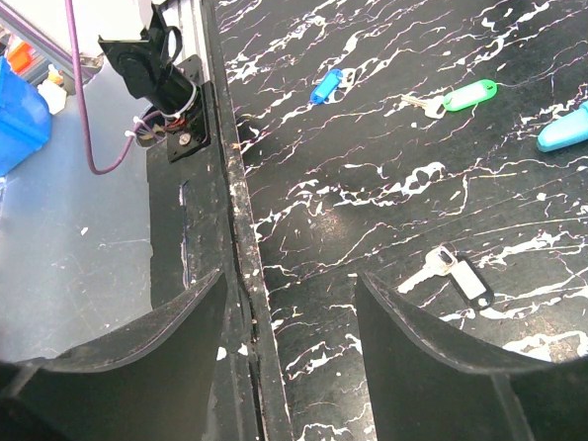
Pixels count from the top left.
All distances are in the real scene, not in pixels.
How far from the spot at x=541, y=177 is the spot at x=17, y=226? Roughly 79.4 cm.
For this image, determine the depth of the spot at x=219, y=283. I'd estimate 14.0 cm.
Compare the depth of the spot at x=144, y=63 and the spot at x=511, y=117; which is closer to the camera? Pretty sure it's the spot at x=511, y=117.
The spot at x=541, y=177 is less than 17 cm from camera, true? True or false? false
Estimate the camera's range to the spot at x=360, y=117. 42.7 cm, roughly.
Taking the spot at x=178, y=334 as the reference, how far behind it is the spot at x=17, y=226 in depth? It's 59.8 cm deeper.
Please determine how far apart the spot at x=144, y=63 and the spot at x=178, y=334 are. Somewhere around 47.7 cm.
